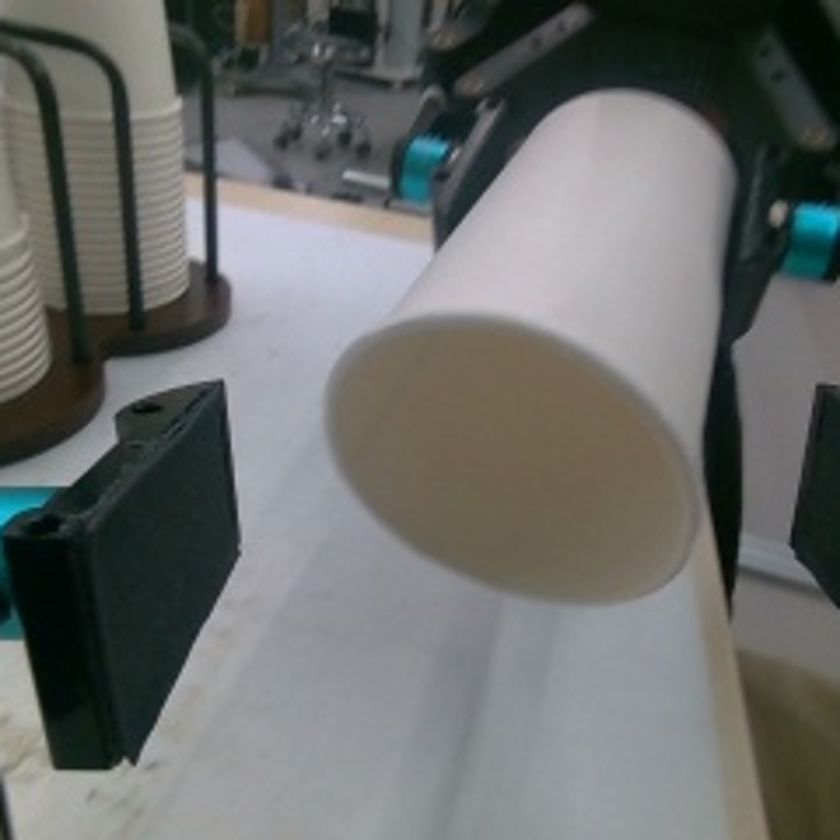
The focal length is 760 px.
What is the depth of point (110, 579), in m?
0.072
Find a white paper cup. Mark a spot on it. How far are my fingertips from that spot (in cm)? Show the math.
Where the fingertips would meet: pixel (513, 470), depth: about 11.4 cm
White paper cup: pixel (516, 400), depth: about 11.9 cm
Forward = object depth - fingertip depth = 11.9 - 11.4 = 0.5 cm
Right of the fingertips: about 0.1 cm
Down from the fingertips: about -1.0 cm
Distance = sqrt(forward^2 + right^2 + down^2) = sqrt(0.5^2 + 0.1^2 + (-1.0)^2) = 1.1 cm
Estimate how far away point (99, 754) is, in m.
0.073
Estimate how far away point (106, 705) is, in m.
0.072
